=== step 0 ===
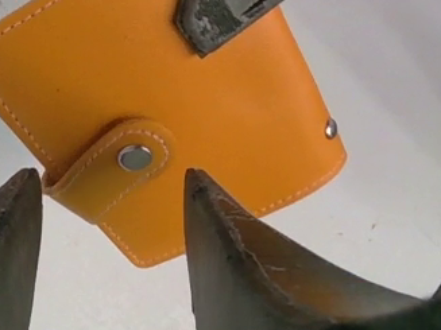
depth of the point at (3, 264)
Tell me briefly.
Maybe 3.7 inches.
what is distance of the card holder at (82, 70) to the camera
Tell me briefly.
Approximately 5.8 inches.
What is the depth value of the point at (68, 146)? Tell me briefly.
6.3 inches.
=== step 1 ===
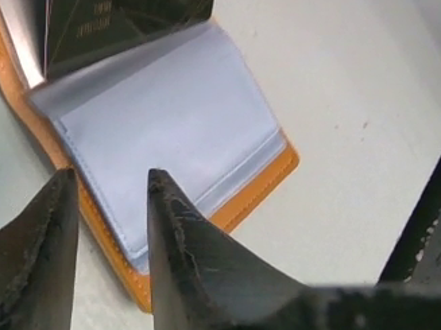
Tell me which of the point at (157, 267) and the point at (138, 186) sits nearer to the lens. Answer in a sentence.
The point at (157, 267) is the nearer one.
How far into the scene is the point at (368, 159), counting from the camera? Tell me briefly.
Around 12.3 inches.
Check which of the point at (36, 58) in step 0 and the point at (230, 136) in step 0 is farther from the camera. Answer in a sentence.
It's the point at (230, 136) in step 0.
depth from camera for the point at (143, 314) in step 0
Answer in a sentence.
The point at (143, 314) in step 0 sits about 11.8 inches away.
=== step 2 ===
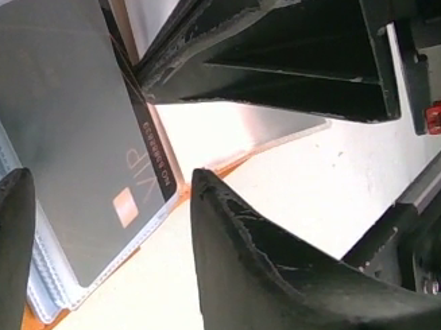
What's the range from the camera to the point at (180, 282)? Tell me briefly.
About 9.1 inches.
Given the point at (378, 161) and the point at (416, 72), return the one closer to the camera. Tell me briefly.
Going with the point at (416, 72).
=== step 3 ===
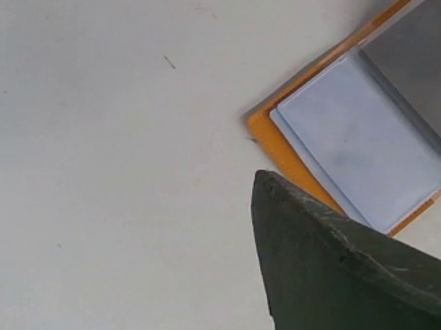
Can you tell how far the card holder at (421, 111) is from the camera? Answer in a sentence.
I'd estimate 14.0 inches.
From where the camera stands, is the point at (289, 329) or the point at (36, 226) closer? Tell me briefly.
the point at (289, 329)
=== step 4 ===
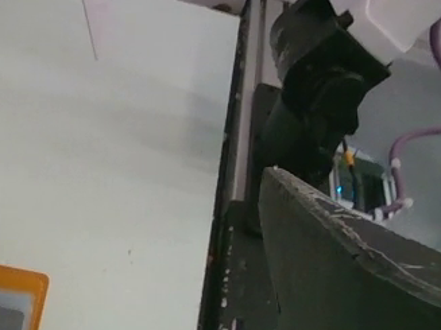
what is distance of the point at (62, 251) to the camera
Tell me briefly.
Somewhere near 15.7 inches.
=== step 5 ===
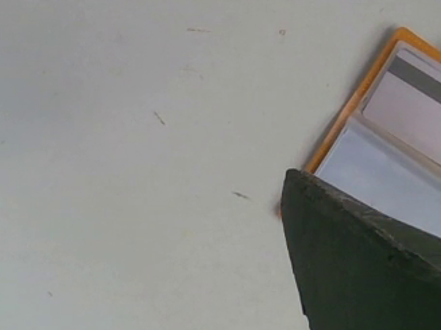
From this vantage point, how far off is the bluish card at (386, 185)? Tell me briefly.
Looks like 15.3 inches.
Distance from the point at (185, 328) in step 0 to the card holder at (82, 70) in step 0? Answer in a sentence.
It comes to 7.7 inches.
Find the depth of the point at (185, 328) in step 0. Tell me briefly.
12.2 inches or so.
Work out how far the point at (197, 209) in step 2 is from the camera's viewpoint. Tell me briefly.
Estimated at 5.1 inches.
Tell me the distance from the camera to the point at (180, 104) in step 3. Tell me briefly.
13.8 inches, roughly.
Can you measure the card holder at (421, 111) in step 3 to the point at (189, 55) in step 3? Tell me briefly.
approx 5.4 inches
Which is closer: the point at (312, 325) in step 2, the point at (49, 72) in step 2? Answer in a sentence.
The point at (312, 325) in step 2 is the nearer one.
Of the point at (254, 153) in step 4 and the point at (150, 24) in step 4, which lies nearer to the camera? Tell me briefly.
the point at (254, 153) in step 4
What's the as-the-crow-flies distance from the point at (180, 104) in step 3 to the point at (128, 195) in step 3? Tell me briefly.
Straight line: 2.5 inches.
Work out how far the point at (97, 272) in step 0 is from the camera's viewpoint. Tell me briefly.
11.6 inches.
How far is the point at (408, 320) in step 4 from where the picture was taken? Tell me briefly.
Depth: 3.2 inches.
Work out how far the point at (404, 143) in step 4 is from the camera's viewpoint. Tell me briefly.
About 24.1 inches from the camera.
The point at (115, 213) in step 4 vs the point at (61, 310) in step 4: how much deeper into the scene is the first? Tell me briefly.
Something like 2.7 inches.
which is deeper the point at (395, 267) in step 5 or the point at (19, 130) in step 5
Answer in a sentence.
The point at (19, 130) in step 5 is the farther one.
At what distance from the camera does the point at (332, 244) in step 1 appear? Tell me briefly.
Looks like 11.1 inches.
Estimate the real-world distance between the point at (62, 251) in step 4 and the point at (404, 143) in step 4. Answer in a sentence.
I'd say 14.5 inches.
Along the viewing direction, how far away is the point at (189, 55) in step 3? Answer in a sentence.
I'd say 13.9 inches.
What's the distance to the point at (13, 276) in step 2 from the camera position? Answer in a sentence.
It's 4.3 inches away.
